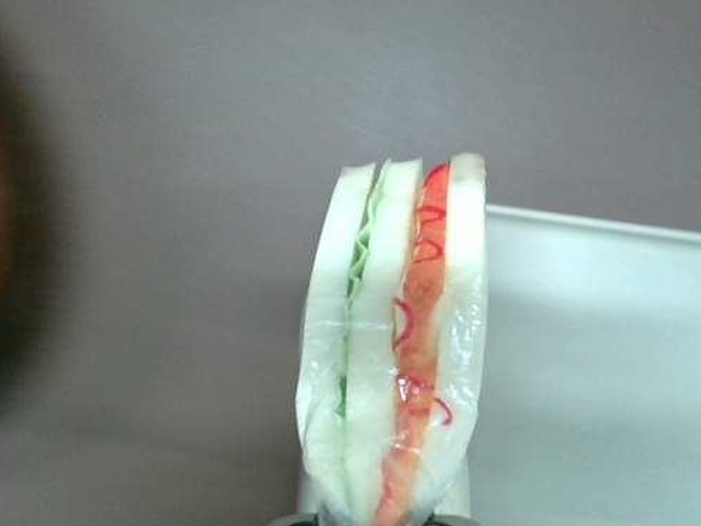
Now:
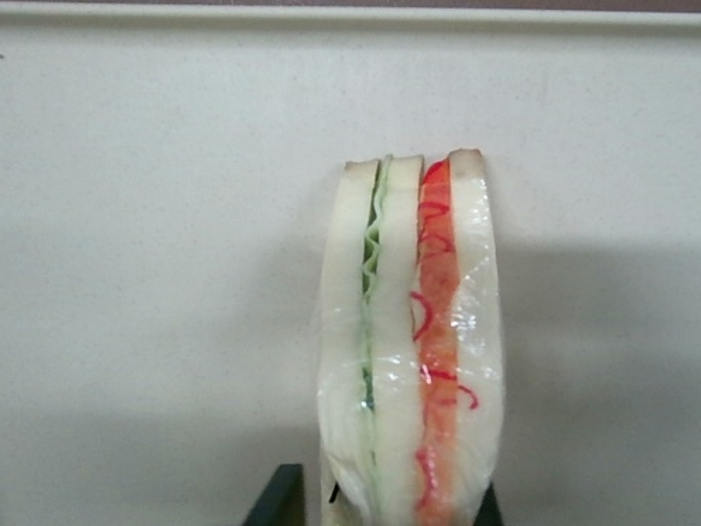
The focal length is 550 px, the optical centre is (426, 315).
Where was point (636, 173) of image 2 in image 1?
out of view
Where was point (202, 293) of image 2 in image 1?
[528, 388]
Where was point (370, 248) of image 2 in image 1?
moved
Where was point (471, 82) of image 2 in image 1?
out of view
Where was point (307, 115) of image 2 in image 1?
[628, 283]
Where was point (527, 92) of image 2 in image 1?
out of view
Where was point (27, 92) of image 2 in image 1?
hidden
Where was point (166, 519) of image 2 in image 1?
out of view
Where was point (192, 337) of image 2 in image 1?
[513, 417]
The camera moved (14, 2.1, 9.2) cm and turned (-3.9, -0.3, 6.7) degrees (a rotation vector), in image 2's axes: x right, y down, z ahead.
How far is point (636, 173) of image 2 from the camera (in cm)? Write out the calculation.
In image 1: out of view, so can't triangulate
Depth ≈ 18.8 cm
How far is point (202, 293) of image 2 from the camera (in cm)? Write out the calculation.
In image 1: (528, 388)
Lens distortion: small
Without the rotation = (528, 388) rotated by (3.9, 0.3, -6.7) degrees = (536, 338)
Disparity in x = 536 - 202 = 334 px
Pixels from centre = 536 - 426 = 110 px
Depth = (focal length · move right - pixels from centre · move ahead) / disparity = (550 · 14 - 110 · 9.2) / 334 = (7700 - 1012) / 334 = 6688 / 334 = 20.0 cm
